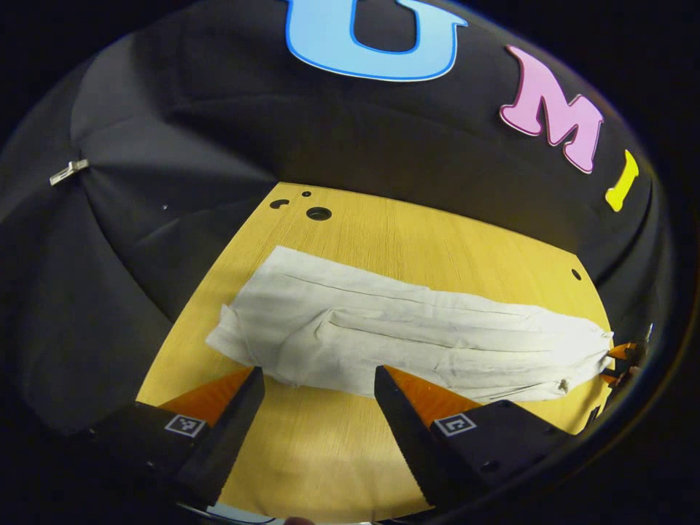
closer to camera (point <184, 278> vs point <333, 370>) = Point <333, 370>.
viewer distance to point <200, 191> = 45.6 centimetres.
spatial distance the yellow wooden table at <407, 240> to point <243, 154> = 41.6 centimetres.
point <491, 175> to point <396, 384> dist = 50.5 centimetres.
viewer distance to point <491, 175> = 41.2 centimetres.
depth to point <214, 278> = 32.0 centimetres.
